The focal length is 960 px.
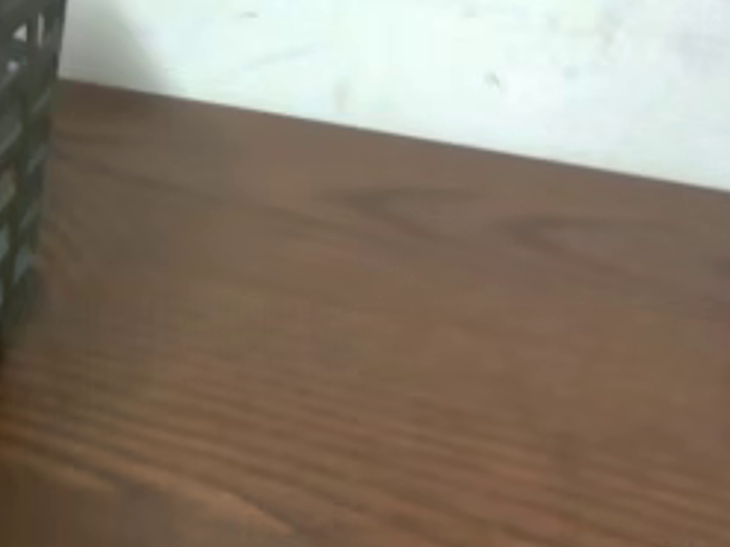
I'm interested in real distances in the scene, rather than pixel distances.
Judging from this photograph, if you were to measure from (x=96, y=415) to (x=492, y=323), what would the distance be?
0.617 feet

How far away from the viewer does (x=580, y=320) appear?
46.5cm

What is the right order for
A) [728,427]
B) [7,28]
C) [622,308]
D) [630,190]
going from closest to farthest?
[7,28], [728,427], [622,308], [630,190]

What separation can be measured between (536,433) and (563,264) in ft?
0.447

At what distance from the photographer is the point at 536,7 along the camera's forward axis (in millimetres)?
572

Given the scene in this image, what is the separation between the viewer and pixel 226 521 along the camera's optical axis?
317mm

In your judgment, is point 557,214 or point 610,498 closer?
point 610,498

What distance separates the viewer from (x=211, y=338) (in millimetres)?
399

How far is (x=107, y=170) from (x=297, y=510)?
0.253 meters

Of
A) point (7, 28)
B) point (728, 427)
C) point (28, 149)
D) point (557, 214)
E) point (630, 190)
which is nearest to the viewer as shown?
point (7, 28)

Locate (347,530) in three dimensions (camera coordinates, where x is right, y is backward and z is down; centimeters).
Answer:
(-0.7, -32.7, 8.6)

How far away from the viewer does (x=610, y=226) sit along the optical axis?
1.812 ft

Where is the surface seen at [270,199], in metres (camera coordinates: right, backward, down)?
(-0.051, -0.510, -0.039)

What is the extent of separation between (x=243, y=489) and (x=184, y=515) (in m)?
0.025

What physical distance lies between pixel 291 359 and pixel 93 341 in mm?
82

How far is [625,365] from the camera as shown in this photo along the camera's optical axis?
0.441 m

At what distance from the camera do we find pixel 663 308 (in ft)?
1.595

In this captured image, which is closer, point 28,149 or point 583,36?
point 28,149

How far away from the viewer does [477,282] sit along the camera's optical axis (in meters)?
0.477

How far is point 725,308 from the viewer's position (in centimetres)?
49.6

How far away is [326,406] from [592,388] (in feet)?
0.381

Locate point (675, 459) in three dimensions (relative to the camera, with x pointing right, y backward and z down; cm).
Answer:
(11.5, -39.4, 7.1)

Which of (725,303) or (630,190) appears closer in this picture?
(725,303)
